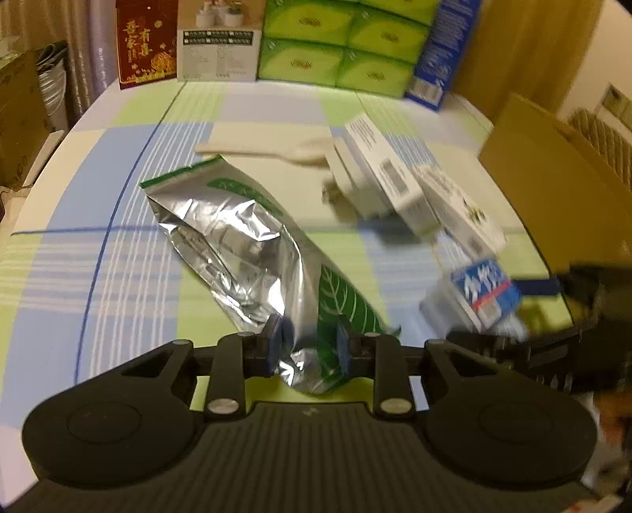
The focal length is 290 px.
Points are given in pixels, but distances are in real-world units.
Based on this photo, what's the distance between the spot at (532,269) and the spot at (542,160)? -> roughly 5.5 inches
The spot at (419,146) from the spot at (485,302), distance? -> roughly 10.6 inches
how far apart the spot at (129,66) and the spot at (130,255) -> roughly 13.7 inches
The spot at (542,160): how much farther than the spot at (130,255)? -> roughly 3.0 inches
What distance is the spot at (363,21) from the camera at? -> roughly 13.7 inches
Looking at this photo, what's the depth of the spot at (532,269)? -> roughly 10.7 inches
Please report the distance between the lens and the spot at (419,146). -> roughly 14.7 inches
